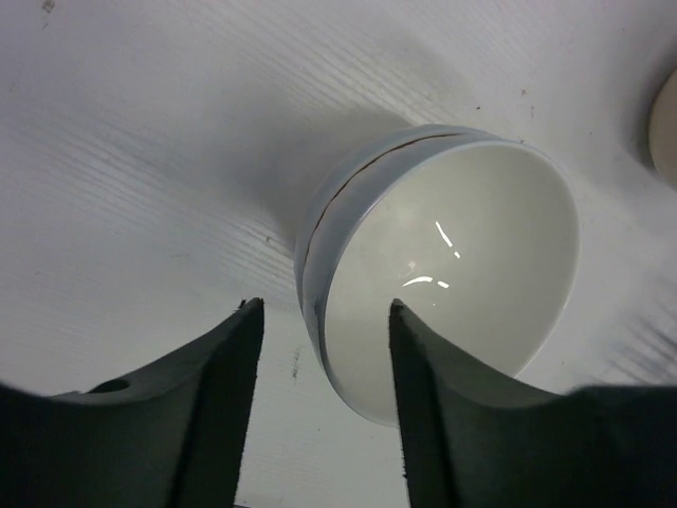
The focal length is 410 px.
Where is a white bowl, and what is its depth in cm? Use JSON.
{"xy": [452, 221], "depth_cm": 20.3}
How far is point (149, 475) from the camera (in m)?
0.06
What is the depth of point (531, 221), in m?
0.17
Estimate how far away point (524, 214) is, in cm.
17.3
